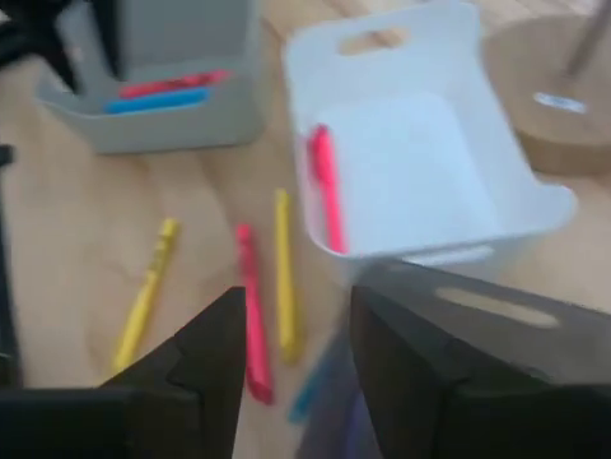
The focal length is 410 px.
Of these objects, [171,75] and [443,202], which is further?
[171,75]

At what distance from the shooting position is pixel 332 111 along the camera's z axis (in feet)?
1.245

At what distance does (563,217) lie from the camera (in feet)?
0.722

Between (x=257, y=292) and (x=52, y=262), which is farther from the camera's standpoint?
(x=52, y=262)

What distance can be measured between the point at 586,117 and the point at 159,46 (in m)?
0.389

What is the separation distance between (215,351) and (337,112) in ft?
1.111

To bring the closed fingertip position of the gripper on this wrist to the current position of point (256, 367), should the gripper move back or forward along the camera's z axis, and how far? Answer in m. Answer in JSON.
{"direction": "forward", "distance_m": 0.160}

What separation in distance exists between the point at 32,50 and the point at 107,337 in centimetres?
42.1

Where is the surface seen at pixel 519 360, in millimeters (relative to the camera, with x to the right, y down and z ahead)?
(126, 77, 256)

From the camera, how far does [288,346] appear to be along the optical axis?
27.5 cm

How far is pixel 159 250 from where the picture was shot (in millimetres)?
326

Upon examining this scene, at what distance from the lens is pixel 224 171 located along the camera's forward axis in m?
0.366

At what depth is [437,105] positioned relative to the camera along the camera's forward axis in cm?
36.7

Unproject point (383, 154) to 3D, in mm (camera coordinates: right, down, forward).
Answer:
(64, -62, 350)

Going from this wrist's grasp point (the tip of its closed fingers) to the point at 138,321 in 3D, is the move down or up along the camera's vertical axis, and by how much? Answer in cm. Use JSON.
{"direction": "down", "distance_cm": 5.0}

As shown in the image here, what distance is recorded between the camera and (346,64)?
1.139 ft

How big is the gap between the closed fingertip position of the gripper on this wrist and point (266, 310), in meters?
0.195

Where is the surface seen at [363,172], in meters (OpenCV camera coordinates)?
(0.046, -0.046, 0.345)

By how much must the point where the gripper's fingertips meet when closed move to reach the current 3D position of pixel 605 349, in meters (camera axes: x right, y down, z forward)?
(0.136, 0.035, 0.090)

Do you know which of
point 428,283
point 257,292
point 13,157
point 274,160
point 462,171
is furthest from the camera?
point 13,157

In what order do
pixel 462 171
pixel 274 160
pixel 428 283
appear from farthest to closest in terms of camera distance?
pixel 274 160, pixel 462 171, pixel 428 283

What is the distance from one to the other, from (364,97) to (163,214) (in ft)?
0.680

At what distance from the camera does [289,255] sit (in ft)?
1.024

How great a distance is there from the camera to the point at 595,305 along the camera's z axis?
278 mm

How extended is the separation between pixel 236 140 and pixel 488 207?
0.708 ft

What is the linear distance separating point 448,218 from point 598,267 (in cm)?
9.7

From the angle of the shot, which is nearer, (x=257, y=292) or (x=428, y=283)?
(x=428, y=283)
